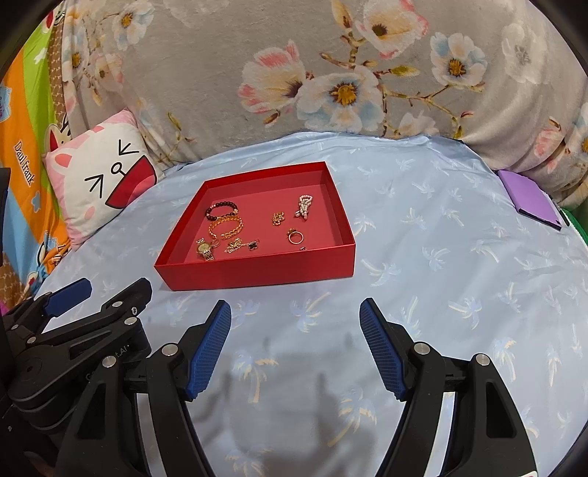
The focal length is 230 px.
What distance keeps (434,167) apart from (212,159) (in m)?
0.580

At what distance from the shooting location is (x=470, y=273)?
0.228m

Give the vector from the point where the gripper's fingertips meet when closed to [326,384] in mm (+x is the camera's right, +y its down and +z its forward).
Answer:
(26, 83, 42)

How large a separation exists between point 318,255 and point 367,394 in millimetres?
145

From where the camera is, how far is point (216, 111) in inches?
20.10

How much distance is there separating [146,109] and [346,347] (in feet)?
2.574

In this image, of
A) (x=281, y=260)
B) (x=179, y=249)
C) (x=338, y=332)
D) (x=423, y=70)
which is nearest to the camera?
(x=338, y=332)

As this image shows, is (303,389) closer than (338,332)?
Yes

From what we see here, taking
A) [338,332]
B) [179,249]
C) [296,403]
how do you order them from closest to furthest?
[296,403] → [338,332] → [179,249]

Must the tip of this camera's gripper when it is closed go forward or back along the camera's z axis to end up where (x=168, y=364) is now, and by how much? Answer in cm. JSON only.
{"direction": "back", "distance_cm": 6.7}

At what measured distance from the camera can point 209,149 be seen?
0.606m

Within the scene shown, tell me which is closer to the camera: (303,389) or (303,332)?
(303,389)

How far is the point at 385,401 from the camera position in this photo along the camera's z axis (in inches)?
5.87

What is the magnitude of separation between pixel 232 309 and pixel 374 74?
559 mm

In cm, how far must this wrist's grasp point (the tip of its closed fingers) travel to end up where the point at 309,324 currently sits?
10.1

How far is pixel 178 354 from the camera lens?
0.067 metres

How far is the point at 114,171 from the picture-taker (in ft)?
1.504

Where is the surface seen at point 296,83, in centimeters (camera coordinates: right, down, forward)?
(0.2, -39.3, 44.3)

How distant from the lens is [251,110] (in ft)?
1.675

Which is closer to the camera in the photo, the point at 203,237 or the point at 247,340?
the point at 247,340

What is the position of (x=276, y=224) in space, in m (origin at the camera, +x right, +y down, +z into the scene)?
(-0.029, -0.034, 0.351)

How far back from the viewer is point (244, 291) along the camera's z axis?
0.863ft

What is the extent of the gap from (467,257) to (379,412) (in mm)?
233

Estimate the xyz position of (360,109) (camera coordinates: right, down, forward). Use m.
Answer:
(0.165, -0.347, 0.485)

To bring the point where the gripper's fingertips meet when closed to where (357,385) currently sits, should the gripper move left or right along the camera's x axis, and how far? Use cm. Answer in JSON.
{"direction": "right", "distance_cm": 5.2}

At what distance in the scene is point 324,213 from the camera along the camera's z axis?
1.174 feet

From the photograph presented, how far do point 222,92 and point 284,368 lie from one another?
1.989 ft
